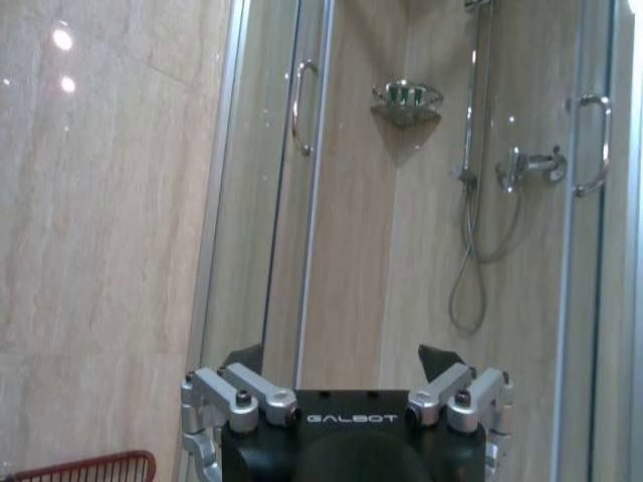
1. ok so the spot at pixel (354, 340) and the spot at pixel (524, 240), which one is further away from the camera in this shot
the spot at pixel (354, 340)
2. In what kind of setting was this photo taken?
A bathroom with a shower enclosure
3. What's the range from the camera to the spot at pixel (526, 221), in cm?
roughly 108.2 centimeters
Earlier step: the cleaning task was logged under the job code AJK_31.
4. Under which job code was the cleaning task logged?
The cleaning task was logged under the job code AJK_31.
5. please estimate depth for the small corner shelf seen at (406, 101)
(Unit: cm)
roughly 142.3 centimeters
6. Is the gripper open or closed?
Open
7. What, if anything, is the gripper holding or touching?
Nothing
